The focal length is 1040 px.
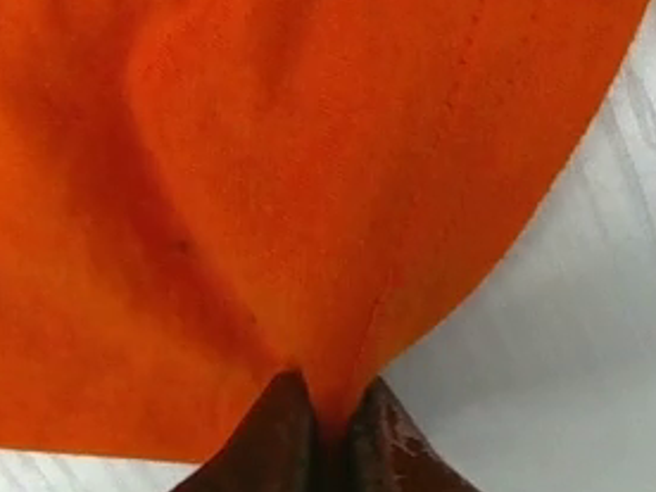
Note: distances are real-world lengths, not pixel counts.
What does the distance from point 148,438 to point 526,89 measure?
0.243ft

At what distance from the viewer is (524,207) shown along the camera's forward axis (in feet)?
0.45

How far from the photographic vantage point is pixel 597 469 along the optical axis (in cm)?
15.6

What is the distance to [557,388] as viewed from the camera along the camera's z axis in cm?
15.1

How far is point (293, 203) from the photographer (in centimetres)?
13.4

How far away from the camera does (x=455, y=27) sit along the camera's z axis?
0.411 feet

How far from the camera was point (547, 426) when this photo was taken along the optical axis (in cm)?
15.4

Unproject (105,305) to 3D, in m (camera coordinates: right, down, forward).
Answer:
(-0.030, 0.008, 0.142)

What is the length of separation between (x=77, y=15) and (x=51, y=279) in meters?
0.04

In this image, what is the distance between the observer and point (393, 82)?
0.13 meters

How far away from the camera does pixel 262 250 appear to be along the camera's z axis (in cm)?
13.6

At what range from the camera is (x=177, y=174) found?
0.14 meters

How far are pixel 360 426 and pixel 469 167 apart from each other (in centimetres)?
3.7

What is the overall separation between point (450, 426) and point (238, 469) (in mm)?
57

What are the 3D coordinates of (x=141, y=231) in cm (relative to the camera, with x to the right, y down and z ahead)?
(-2.5, -0.2, 13.8)

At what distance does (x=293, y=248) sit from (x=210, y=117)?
0.79 inches

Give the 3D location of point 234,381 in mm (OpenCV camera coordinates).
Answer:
(-13, 19, 146)

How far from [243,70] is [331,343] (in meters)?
0.04
